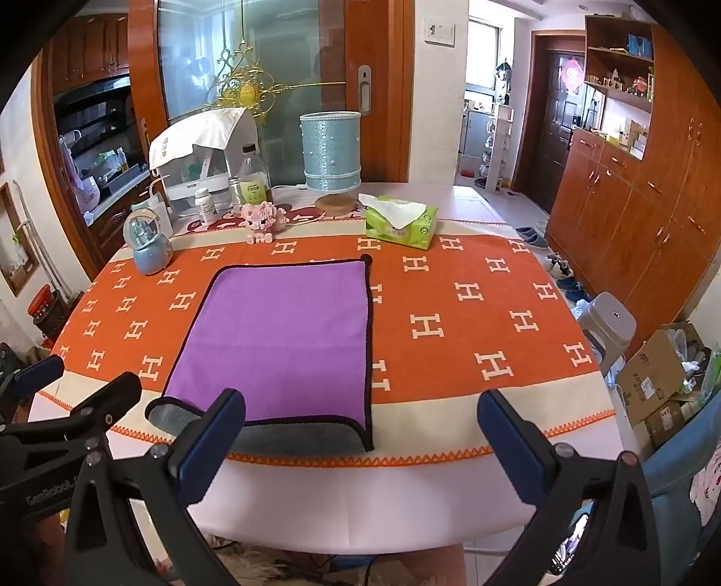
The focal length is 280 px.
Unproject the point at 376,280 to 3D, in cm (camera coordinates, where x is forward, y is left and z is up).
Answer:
(47.1, -2.5, 5.0)

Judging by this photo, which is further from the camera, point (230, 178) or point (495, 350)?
point (230, 178)

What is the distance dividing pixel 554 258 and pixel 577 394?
6.113ft

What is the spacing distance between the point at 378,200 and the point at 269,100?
0.52m

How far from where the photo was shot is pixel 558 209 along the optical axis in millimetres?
1687

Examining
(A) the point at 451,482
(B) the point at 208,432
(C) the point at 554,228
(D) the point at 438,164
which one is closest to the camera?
(B) the point at 208,432

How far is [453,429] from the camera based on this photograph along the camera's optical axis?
290mm

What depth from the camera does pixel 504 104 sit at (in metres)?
2.23

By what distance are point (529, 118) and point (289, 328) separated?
3388mm

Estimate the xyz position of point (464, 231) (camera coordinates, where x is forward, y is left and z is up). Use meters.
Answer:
(0.587, -0.238, 0.180)

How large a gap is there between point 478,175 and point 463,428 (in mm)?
3447

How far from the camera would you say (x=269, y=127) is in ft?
2.25

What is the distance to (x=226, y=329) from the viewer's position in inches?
15.32

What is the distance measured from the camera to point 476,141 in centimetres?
270.2

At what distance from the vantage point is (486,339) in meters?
0.38

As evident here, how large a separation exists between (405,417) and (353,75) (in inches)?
33.06

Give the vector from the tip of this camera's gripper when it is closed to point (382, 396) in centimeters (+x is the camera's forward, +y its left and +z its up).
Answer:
(19.4, -2.5, -6.9)

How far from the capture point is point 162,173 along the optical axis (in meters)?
0.59

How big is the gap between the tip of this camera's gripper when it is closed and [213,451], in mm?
75

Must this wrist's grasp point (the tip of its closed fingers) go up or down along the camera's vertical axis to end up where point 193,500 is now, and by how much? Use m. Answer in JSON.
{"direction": "down", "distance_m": 0.023}

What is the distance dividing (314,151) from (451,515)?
66.5 cm

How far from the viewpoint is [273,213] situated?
0.54m

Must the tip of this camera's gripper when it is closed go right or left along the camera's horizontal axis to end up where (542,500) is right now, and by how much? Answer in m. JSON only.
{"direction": "right", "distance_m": 0.052}

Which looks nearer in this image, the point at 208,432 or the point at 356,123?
the point at 208,432

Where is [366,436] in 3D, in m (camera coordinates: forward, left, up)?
(0.263, -0.005, -0.130)

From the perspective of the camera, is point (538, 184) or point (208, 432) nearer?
point (208, 432)

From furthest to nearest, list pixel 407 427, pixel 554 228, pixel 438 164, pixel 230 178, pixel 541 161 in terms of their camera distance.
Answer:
pixel 541 161
pixel 554 228
pixel 438 164
pixel 230 178
pixel 407 427
